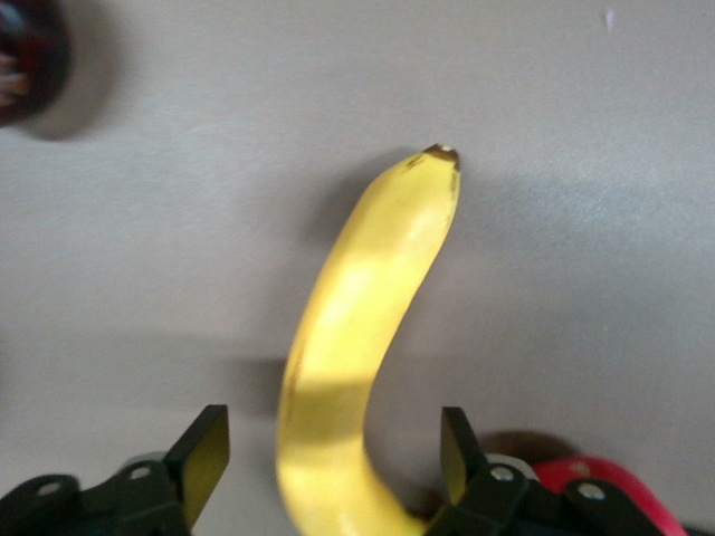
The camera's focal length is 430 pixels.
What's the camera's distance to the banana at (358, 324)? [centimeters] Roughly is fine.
Its depth is about 16 cm.
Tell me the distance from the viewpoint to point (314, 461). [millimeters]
It's about 166 mm away.
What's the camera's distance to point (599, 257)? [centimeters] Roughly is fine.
It's 20 cm away.
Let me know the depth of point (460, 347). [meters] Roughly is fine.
0.20 m from the camera.
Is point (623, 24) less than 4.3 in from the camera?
No
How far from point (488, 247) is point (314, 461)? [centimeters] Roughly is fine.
Around 12 cm, point to point.
